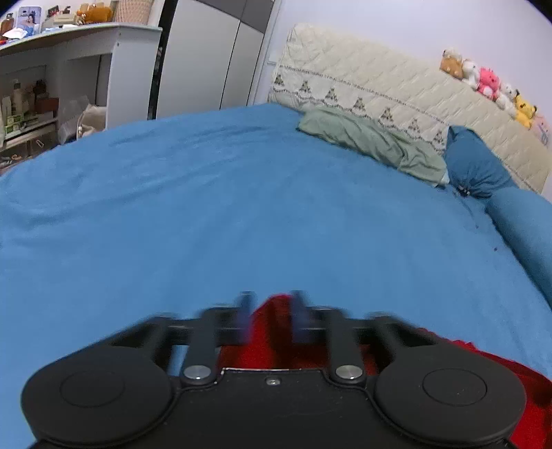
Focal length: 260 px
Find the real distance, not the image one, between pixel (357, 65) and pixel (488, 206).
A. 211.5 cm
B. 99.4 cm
B
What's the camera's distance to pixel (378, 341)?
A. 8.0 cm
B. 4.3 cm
A
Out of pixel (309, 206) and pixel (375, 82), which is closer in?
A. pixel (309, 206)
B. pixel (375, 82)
A
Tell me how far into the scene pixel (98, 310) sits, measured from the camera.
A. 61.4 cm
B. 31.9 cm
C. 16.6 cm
C
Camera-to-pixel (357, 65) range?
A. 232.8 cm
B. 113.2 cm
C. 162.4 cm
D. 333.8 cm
B
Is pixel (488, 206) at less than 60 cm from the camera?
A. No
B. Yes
A
